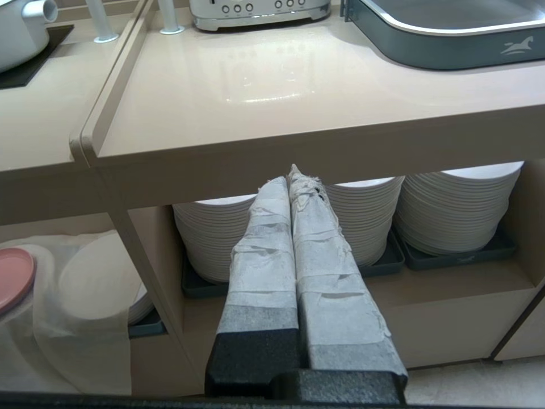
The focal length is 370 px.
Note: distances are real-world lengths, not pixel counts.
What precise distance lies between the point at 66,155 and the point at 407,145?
0.450 metres

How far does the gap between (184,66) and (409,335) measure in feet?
2.651

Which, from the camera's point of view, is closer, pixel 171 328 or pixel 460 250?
pixel 171 328

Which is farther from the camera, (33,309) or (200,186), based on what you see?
(33,309)

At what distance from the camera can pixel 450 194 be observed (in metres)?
0.764

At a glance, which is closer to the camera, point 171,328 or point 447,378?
point 171,328

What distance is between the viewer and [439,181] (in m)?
0.756

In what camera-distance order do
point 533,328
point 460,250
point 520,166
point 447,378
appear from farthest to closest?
point 447,378 > point 533,328 > point 460,250 > point 520,166

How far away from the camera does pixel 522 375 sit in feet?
3.520

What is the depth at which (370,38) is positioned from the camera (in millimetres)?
675

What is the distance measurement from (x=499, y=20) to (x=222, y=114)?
588 mm

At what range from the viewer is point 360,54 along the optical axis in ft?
2.100

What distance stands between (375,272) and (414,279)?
0.094 meters

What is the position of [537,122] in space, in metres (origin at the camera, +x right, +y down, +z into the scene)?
(0.357, -0.111, 0.500)

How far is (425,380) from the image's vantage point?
3.498 ft

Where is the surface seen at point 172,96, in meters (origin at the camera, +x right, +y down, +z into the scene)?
(-0.158, -0.170, 0.567)

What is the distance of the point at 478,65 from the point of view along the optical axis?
1.857ft

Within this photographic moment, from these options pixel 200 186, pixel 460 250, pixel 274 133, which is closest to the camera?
pixel 274 133

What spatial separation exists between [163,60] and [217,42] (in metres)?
0.121

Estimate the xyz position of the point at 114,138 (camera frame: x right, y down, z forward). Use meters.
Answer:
(-0.215, -0.090, 0.485)

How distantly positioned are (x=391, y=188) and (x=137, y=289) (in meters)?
0.574

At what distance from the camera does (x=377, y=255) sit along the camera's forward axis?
34.09 inches

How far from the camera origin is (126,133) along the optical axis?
1.607ft
